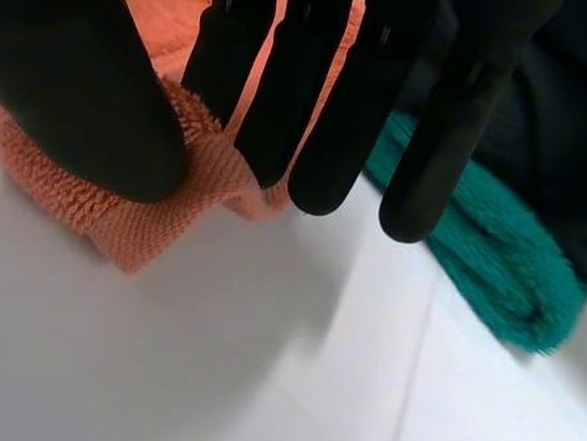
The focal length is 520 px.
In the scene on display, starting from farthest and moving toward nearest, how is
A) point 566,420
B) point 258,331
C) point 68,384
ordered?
point 566,420 > point 258,331 > point 68,384

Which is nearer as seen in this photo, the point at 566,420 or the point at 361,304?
the point at 361,304

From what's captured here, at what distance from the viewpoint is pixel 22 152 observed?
12.0 centimetres

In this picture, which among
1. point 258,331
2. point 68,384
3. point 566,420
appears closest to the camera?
point 68,384

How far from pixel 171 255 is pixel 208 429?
0.05m

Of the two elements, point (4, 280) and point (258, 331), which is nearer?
point (4, 280)

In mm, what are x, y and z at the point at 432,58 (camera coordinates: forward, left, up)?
(216, -56, 66)

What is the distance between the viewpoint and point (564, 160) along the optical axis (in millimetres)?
214

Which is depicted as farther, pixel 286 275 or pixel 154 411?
pixel 286 275

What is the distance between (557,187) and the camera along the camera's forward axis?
22.2 cm

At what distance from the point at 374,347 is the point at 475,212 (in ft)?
0.26

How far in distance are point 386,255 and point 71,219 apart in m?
0.13

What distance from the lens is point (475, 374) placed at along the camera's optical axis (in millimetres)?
209

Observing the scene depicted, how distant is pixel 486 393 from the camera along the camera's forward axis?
20.6 cm

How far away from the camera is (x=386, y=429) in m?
0.16

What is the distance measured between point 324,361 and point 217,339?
0.04m

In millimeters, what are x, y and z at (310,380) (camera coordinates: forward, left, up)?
(153, -5, -47)

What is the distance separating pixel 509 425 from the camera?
0.20 meters

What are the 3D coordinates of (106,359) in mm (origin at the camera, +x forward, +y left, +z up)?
(118, 44, -33)

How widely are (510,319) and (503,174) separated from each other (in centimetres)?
6.3

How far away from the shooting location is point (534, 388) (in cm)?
23.0

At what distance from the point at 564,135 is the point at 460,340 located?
0.297 ft

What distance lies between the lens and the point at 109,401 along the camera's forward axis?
0.11 metres
